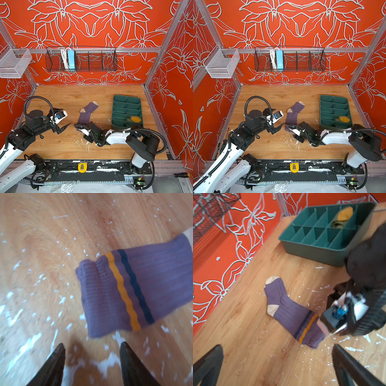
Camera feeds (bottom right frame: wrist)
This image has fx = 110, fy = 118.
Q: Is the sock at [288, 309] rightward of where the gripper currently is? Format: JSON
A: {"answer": true}
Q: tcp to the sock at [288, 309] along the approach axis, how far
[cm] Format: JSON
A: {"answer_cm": 25.1}
